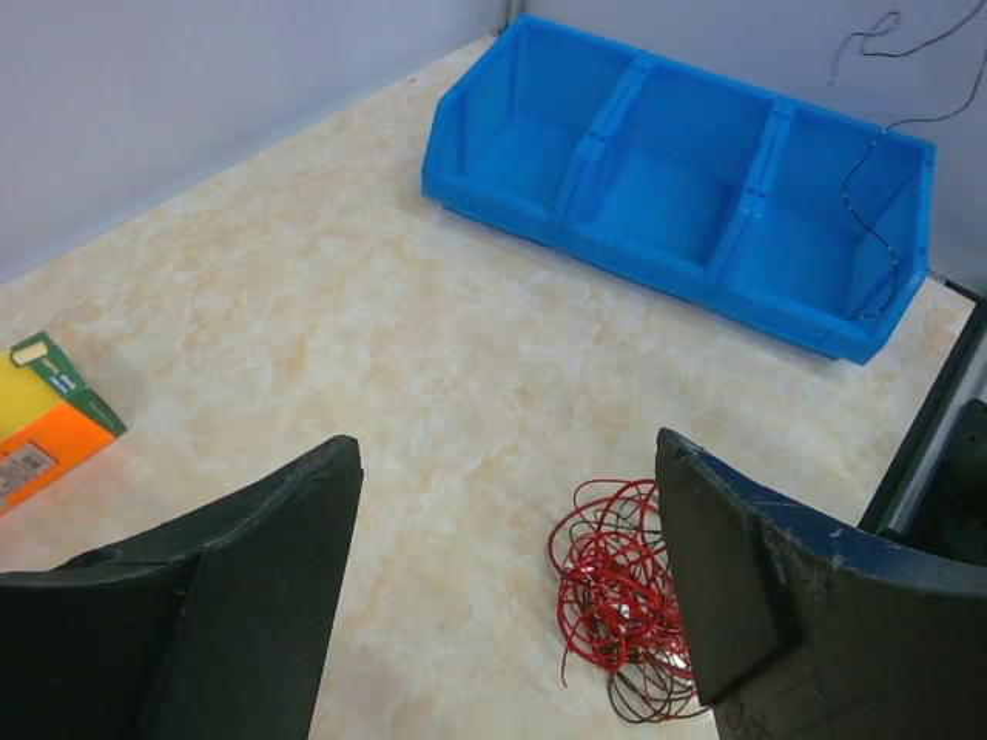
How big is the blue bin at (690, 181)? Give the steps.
Physical size: about 45.4 cm
Edge pixels: (438, 107), (926, 265)
Size in pixels = sqrt((926 - 438)^2 + (265 - 107)^2) = 513 px
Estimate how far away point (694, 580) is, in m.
0.12
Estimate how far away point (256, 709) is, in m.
0.09
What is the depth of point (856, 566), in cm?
6.9
